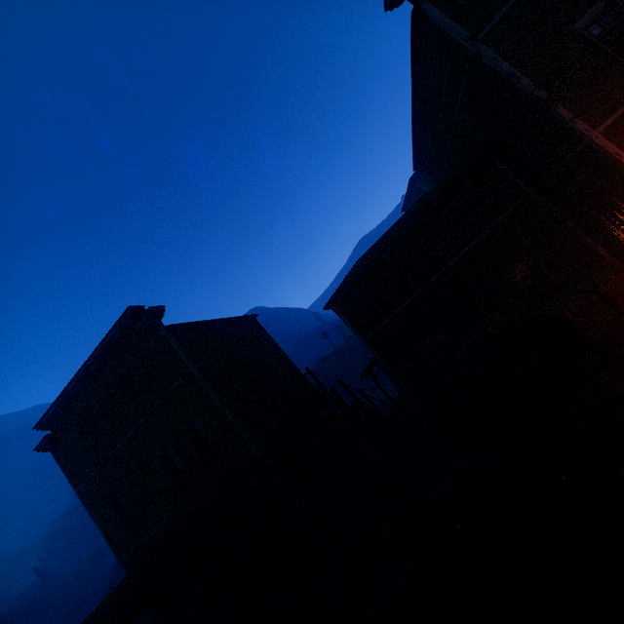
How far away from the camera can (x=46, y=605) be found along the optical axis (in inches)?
1491

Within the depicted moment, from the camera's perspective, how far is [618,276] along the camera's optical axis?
8.52 meters

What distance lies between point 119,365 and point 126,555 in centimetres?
918

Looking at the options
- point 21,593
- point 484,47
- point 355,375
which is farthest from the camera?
point 21,593

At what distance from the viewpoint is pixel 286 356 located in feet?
66.8

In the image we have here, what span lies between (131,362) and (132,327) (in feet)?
5.87

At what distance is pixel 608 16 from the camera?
15.9m

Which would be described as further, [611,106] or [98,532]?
[98,532]

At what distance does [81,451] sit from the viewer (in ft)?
51.0

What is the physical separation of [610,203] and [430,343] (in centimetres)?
685

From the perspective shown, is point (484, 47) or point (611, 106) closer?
point (611, 106)

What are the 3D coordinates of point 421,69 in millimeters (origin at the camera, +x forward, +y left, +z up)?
(11148, -3919, 8657)

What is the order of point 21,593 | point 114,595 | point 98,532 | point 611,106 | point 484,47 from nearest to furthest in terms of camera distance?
point 611,106 < point 484,47 < point 114,595 < point 21,593 < point 98,532

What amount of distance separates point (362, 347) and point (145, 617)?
32.2 meters

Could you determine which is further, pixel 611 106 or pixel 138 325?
pixel 138 325

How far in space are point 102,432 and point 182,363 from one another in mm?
6034

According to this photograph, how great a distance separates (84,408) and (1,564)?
277 feet

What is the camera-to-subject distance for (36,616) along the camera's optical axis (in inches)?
1426

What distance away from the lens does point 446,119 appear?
12727 millimetres

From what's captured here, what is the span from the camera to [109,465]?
14953mm

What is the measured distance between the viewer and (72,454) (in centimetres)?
1574

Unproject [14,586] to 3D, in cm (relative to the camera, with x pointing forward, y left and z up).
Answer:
(5966, 5695, -5248)

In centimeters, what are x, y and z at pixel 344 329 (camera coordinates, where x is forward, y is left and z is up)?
(6519, -682, -356)
